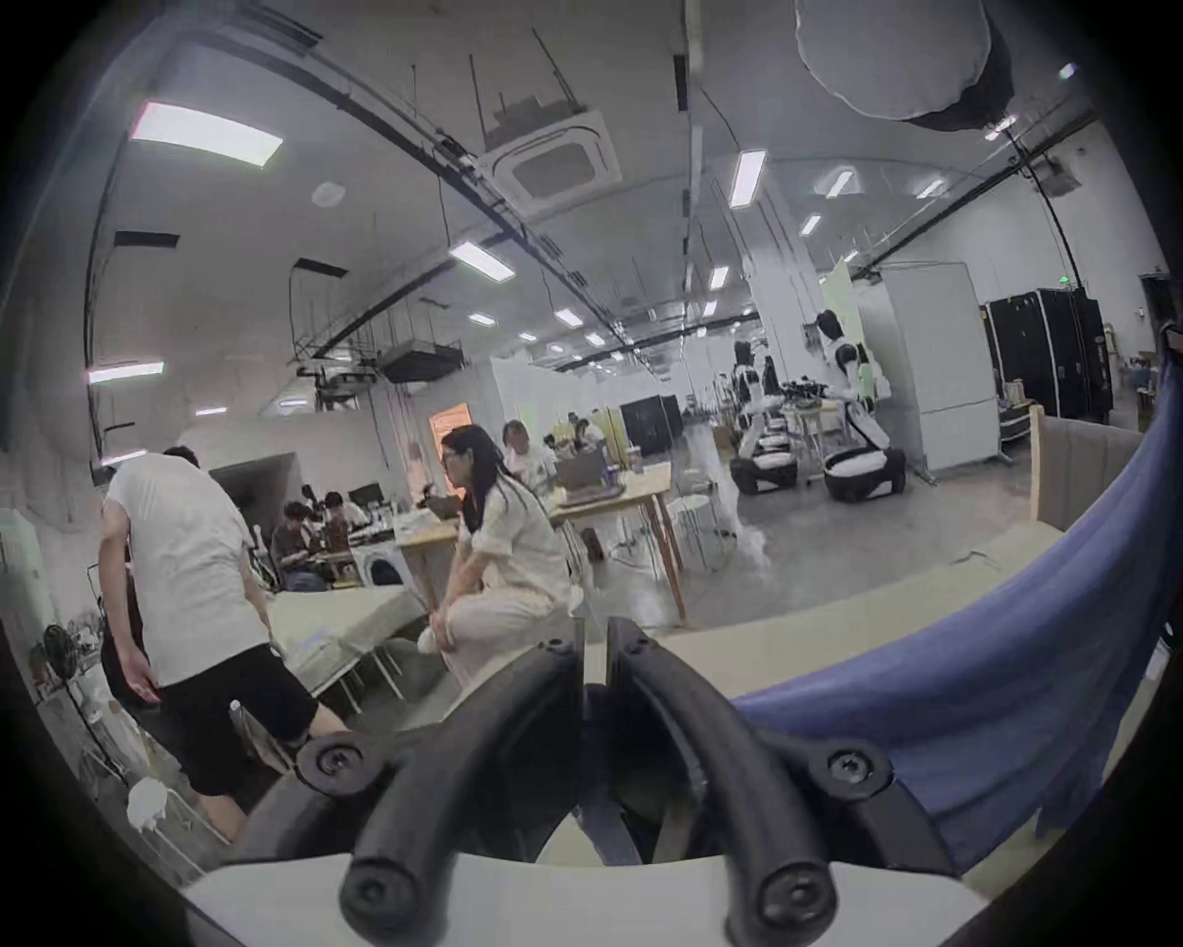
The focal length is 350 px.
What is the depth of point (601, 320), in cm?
756.4
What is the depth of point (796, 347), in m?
4.684
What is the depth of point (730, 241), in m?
5.338
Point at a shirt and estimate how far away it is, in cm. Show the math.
Pixel: (515, 534)
Edges: (486, 567), (552, 527)
Apparent size = sqrt((552 - 486)**2 + (567 - 527)**2) = 77 px
Physical size ~ 28.9 cm
Distance = focal length * physical size / apparent size = 350 * 28.9 / 77 = 131.4 cm
